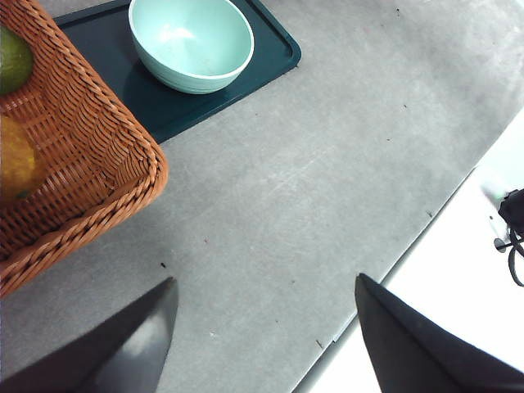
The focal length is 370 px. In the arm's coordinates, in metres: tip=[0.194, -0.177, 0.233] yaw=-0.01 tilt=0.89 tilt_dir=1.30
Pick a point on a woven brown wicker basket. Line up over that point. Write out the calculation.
Woven brown wicker basket: at (106, 168)
Where the gripper would land: (191, 353)
Gap right in the picture: about -0.088 m
Gap up in the picture: about 0.142 m
Picture right, in the arm's axes = (cos(yaw), sin(yaw)) = (cos(-0.01), sin(-0.01)) = (1.000, -0.010)
Picture up, in the arm's axes = (-sin(yaw), cos(yaw)) = (0.010, 1.000)
Move = gap right * picture right + gap up * picture up = -0.088 * (1.000, -0.010) + 0.142 * (0.010, 1.000) = (-0.087, 0.143) m
New position = tip + move = (0.194, -0.177) + (-0.087, 0.143) = (0.107, -0.034) m
Distance to move = sqrt((-0.087)^2 + 0.143^2) = 0.167 m
Lined up already (within 0.02 m)? 0.167 >= 0.02, so no
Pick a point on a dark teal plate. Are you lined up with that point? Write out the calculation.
Dark teal plate: at (99, 30)
Where the gripper would land: (191, 353)
Gap right in the picture: about -0.126 m
Gap up in the picture: about 0.305 m
Picture right, in the arm's axes = (cos(yaw), sin(yaw)) = (cos(-0.01), sin(-0.01)) = (1.000, -0.010)
Picture up, in the arm's axes = (-sin(yaw), cos(yaw)) = (0.010, 1.000)
Move = gap right * picture right + gap up * picture up = -0.126 * (1.000, -0.010) + 0.305 * (0.010, 1.000) = (-0.123, 0.306) m
New position = tip + move = (0.194, -0.177) + (-0.123, 0.306) = (0.071, 0.129) m
Distance to move = sqrt((-0.123)^2 + 0.306^2) = 0.330 m
Lined up (within 0.02 m)? 0.330 >= 0.02, so no
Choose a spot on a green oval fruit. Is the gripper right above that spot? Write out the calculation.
Green oval fruit: at (15, 51)
Where the gripper would land: (191, 353)
Gap right in the picture: about -0.165 m
Gap up in the picture: about 0.205 m
Picture right, in the arm's axes = (cos(yaw), sin(yaw)) = (cos(-0.01), sin(-0.01)) = (1.000, -0.010)
Picture up, in the arm's axes = (-sin(yaw), cos(yaw)) = (0.010, 1.000)
Move = gap right * picture right + gap up * picture up = -0.165 * (1.000, -0.010) + 0.205 * (0.010, 1.000) = (-0.163, 0.207) m
New position = tip + move = (0.194, -0.177) + (-0.163, 0.207) = (0.031, 0.030) m
Distance to move = sqrt((-0.163)^2 + 0.207^2) = 0.263 m
Lined up (within 0.02 m)? 0.263 >= 0.02, so no
